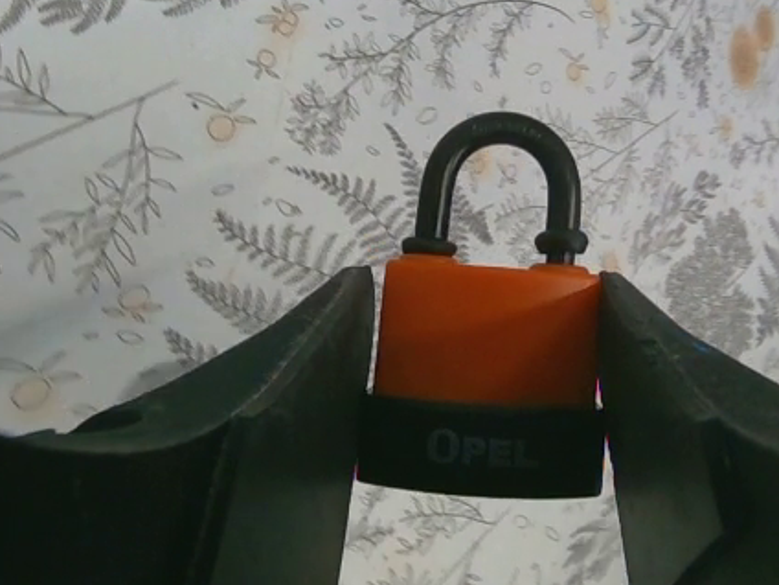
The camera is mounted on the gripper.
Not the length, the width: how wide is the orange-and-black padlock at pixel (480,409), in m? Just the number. 0.039
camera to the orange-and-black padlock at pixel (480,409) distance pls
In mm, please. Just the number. 126
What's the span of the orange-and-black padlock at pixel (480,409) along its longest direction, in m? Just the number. 0.071
